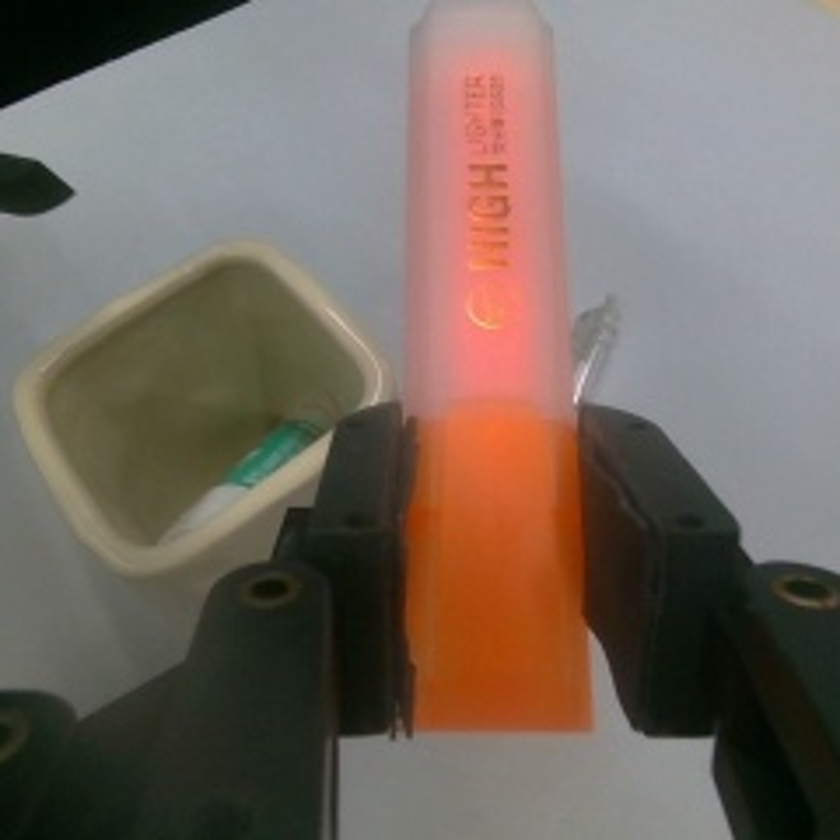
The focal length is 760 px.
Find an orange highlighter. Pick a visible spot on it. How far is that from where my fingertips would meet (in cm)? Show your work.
Where the fingertips would meet: at (482, 477), depth ≈ 11.2 cm
Orange highlighter: at (498, 638), depth ≈ 8.1 cm
Forward = object depth - fingertip depth = 8.1 - 11.2 = -3.1 cm
Right of the fingertips ≈ -0.1 cm
Down from the fingertips ≈ 1.5 cm
Straight-line distance = sqrt(forward^2 + right^2 + down^2) = sqrt((-3.1)^2 + (-0.1)^2 + 1.5^2) = 3.4 cm
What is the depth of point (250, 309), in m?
0.23
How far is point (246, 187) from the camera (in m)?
0.39
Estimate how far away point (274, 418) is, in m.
0.27
